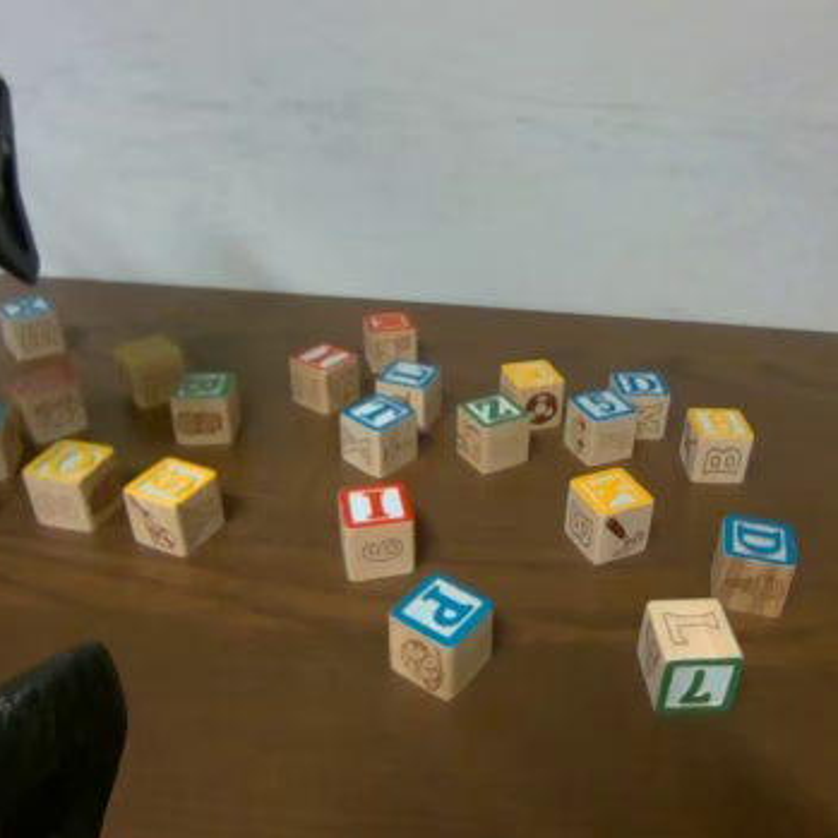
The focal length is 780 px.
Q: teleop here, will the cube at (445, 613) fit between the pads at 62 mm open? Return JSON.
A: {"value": true}
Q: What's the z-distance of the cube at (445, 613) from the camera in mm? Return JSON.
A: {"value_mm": 293}
